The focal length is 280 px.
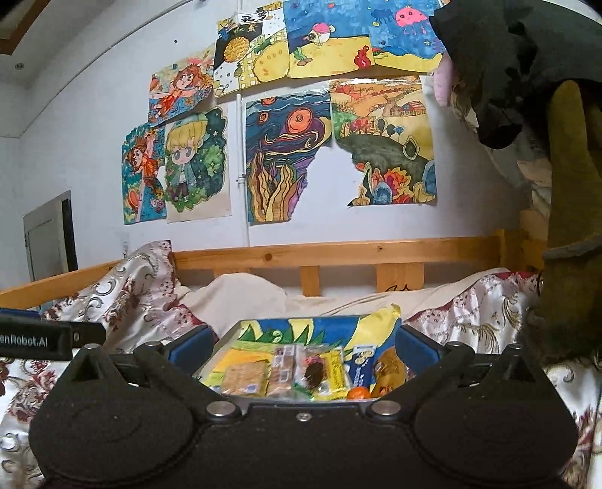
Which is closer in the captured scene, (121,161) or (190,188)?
(190,188)

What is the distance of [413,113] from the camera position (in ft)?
2.09

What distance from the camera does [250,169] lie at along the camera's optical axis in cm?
77.7

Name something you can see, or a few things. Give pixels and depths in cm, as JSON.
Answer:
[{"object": "gold wrapper", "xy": [389, 371], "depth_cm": 37.3}, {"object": "small orange fruit", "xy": [358, 393], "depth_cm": 34.3}, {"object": "cracker pack", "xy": [243, 376], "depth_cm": 44.5}, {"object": "painted tray", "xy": [271, 327], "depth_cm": 61.2}, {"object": "yellow pack", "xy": [333, 367], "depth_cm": 42.0}]

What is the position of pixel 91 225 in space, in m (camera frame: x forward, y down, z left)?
(1.012, -0.160, 0.979)

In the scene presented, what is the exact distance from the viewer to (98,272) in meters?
0.64

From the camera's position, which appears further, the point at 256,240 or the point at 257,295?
the point at 256,240

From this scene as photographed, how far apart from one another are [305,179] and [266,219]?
15.6 cm

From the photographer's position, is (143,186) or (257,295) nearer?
(257,295)

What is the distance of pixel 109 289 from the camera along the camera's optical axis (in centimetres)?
56.3

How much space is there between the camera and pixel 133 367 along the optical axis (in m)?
0.07

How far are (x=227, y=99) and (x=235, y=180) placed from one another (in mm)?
274

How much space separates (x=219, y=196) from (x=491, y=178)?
0.79 meters

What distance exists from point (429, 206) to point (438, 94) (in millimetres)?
309

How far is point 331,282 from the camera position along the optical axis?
0.72 metres

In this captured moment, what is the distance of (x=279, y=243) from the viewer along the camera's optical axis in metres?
0.79

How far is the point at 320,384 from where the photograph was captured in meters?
0.39

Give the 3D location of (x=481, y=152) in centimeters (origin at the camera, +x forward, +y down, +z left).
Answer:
(60.4, -28.8, -47.0)
